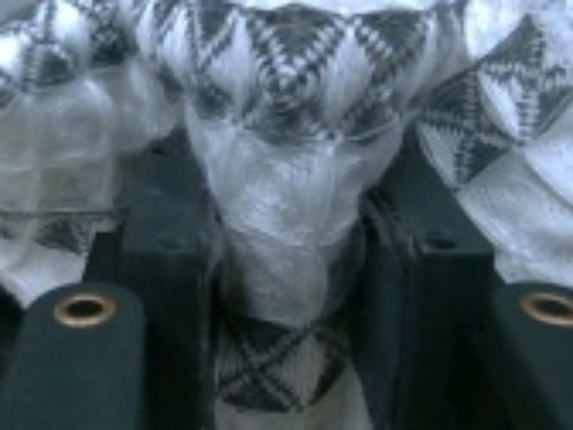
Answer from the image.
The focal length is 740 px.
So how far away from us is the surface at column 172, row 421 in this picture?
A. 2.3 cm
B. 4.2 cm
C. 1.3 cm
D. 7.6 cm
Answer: D
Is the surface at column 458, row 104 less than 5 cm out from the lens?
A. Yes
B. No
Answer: B
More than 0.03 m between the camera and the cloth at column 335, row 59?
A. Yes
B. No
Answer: A
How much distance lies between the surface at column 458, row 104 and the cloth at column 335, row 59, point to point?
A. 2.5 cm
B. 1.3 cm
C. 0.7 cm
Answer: A
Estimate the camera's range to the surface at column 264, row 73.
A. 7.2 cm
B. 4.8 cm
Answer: A
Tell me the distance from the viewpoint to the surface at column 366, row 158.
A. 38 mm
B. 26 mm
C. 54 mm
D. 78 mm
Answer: D
